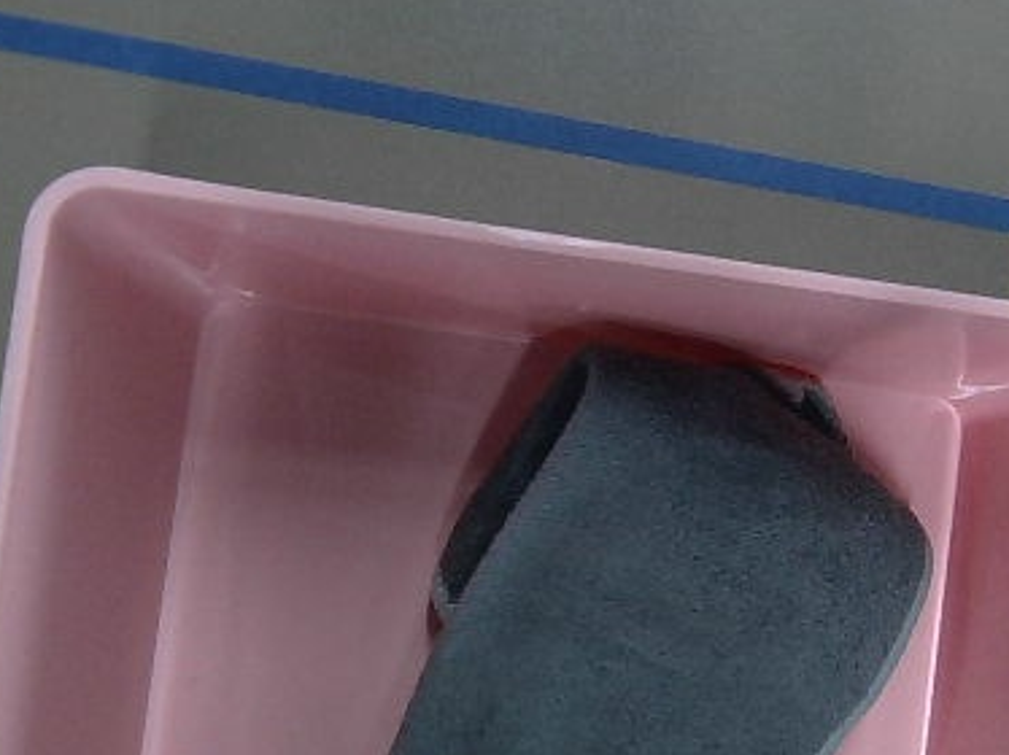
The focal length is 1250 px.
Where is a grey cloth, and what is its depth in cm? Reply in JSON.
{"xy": [683, 589], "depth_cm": 32.8}
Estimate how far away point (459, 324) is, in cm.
35.4
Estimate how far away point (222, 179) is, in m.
0.355
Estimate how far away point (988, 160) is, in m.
0.381
